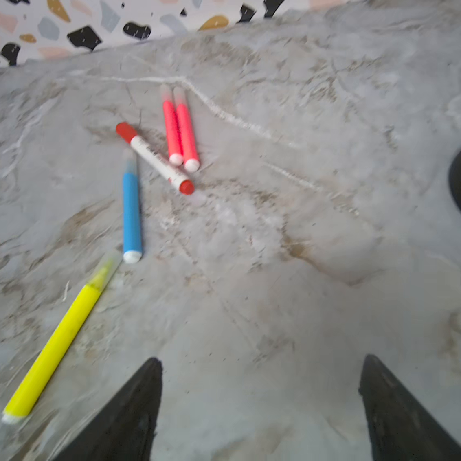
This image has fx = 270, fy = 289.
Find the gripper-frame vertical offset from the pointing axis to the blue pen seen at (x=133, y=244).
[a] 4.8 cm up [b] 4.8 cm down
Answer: [b] 4.8 cm down
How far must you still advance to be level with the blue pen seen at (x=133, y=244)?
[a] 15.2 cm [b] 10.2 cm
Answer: [a] 15.2 cm
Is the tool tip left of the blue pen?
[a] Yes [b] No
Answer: [b] No
